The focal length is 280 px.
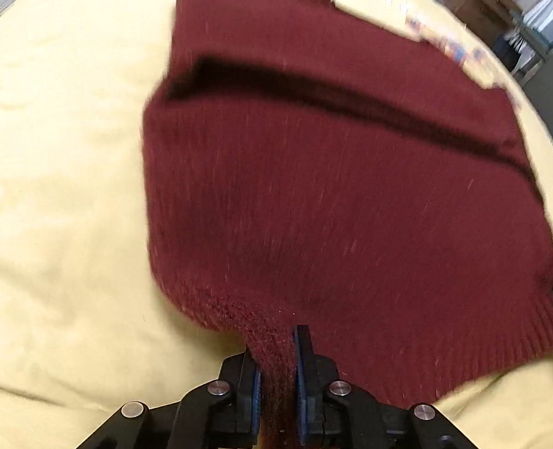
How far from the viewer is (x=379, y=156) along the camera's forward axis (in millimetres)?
217

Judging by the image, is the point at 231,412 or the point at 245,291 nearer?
the point at 231,412

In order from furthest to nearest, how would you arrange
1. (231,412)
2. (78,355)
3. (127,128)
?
(127,128) → (78,355) → (231,412)

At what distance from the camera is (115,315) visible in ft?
0.42

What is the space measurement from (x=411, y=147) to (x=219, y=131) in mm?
175

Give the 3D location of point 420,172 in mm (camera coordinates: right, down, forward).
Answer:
(131, -51, 232)

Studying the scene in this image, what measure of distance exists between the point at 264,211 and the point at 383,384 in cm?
12.6

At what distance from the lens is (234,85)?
0.20 meters

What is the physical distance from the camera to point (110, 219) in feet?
0.47

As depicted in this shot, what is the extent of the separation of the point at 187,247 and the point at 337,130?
0.14 meters

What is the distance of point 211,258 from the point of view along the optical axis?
0.484 ft

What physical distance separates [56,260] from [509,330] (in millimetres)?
383

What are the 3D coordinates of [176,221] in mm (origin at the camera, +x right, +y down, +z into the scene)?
(-56, -2, 150)

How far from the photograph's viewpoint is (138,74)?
0.19m

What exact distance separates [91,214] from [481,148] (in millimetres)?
413

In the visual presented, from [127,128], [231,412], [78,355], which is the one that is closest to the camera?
[231,412]

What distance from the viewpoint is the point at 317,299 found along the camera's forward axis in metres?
0.15

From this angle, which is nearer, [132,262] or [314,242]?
[132,262]

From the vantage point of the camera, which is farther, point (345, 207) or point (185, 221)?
point (345, 207)

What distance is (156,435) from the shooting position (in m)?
0.06

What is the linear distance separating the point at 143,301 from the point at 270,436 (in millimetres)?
92

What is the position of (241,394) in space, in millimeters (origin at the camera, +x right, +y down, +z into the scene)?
(-11, 51, 74)

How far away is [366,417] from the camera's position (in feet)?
0.20
